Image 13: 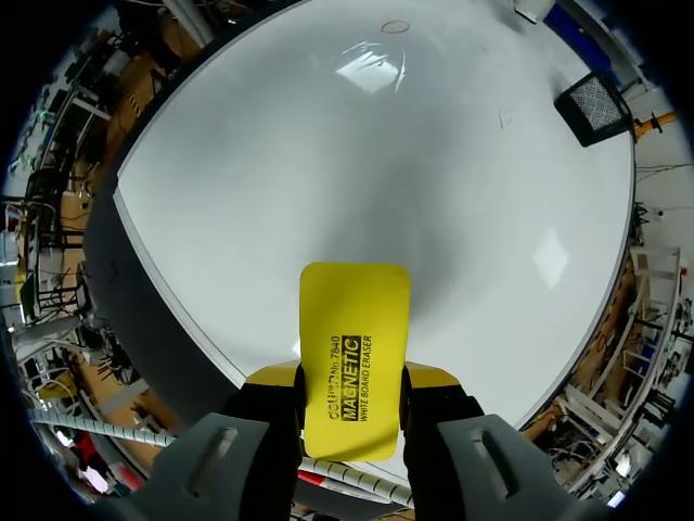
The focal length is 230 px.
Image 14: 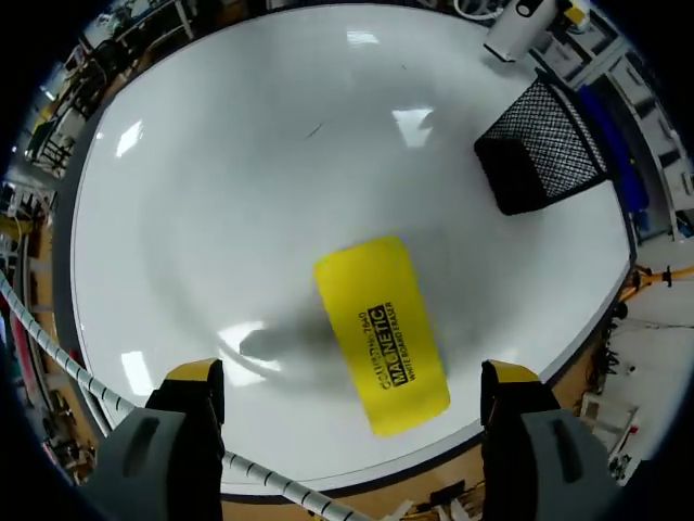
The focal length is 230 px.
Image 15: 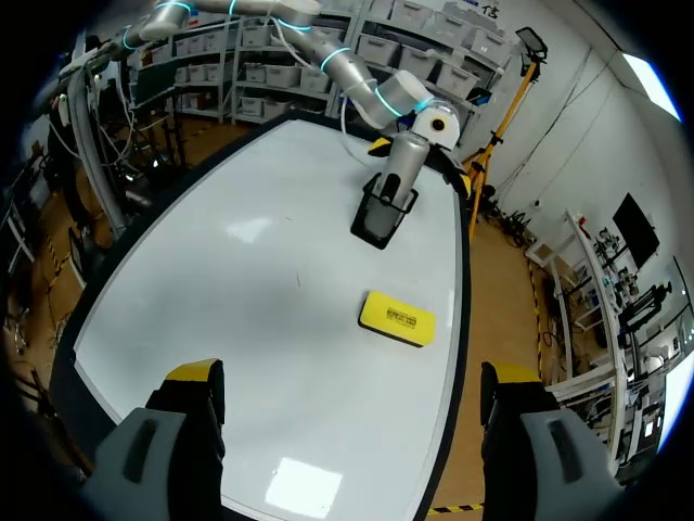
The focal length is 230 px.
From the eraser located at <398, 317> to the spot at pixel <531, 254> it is 253.5 cm.
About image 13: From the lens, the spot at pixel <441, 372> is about 8.2 cm away.
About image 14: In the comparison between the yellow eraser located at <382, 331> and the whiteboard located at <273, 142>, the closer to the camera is the yellow eraser.
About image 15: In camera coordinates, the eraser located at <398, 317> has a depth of 30.7 cm.
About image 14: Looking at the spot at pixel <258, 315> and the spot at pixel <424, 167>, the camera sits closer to the spot at pixel <258, 315>.
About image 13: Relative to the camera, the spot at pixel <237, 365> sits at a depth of 16.6 cm.
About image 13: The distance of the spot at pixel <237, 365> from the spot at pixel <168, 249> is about 12.4 cm.
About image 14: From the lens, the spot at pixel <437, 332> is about 13.9 cm away.
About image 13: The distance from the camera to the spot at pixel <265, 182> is 15.9 cm.
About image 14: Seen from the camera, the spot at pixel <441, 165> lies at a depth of 15.3 cm.
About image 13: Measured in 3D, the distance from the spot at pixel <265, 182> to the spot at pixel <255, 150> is 3.3 cm.
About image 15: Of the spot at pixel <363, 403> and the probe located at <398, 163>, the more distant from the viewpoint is the probe located at <398, 163>.
